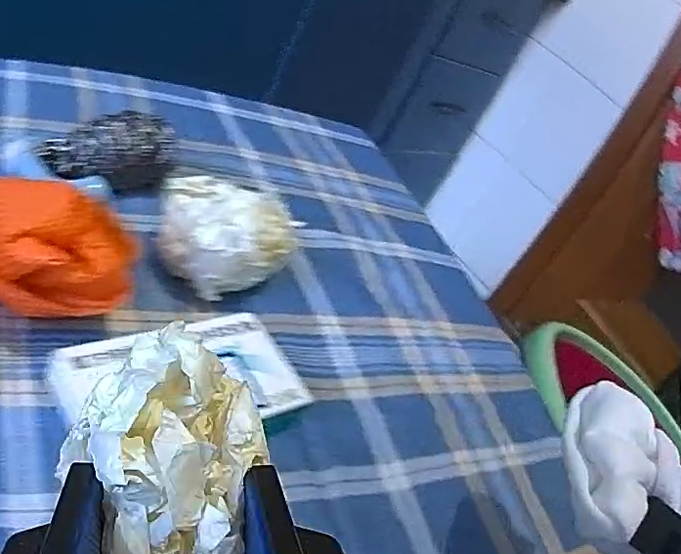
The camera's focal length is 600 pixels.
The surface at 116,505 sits 4 inches from the camera.
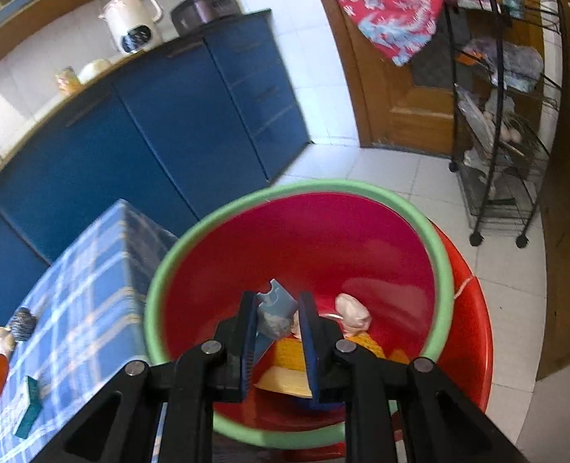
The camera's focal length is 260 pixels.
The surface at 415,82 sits 31 inches from the camera.
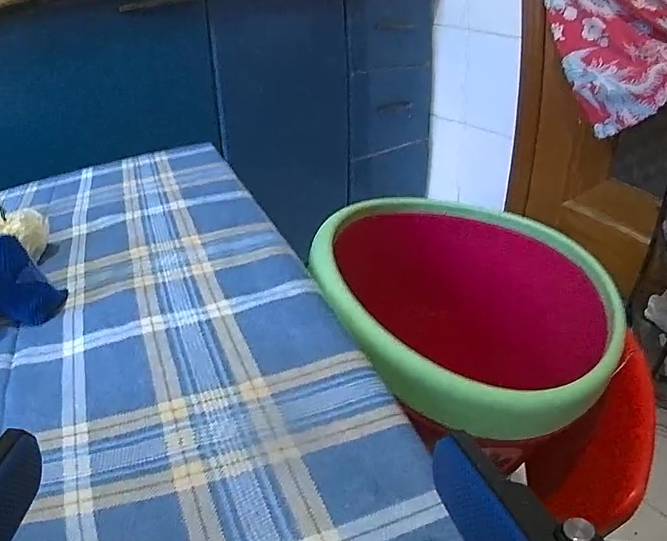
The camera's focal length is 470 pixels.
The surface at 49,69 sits 23 inches from the camera.
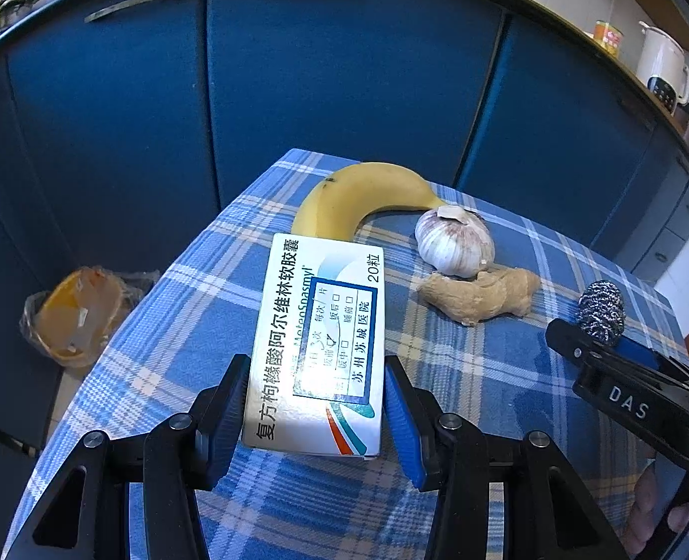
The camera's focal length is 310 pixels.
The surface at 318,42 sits 11 inches from the camera.
